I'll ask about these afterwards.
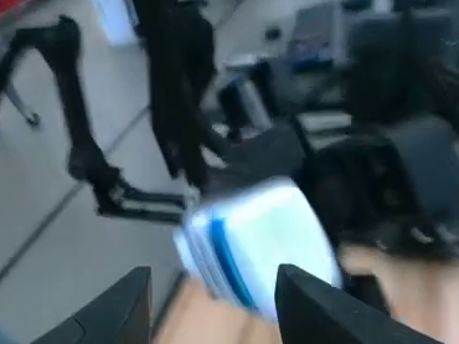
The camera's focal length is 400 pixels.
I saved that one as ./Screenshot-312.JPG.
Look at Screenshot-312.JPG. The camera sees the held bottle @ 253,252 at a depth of 15.0 cm.
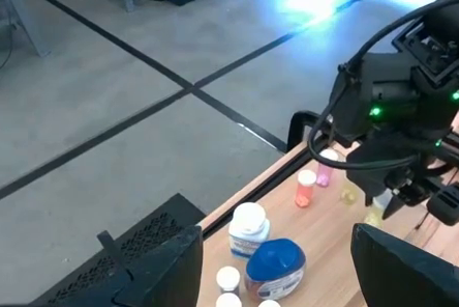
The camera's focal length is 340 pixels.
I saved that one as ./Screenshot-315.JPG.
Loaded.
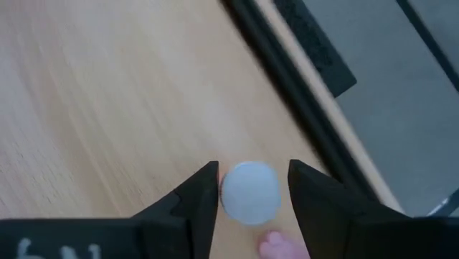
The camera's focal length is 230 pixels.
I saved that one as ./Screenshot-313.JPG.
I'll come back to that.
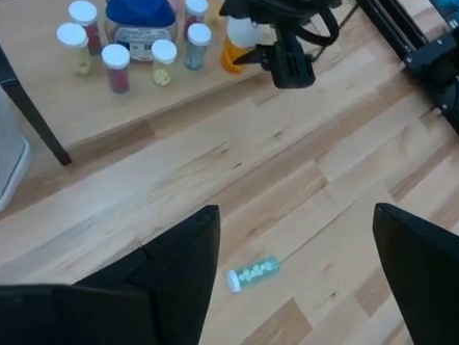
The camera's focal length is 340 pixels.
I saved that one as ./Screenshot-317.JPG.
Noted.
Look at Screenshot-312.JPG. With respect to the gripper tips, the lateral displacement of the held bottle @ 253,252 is 1.8 cm to the right.
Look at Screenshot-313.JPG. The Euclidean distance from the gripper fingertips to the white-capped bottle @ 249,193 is 1.7 cm.
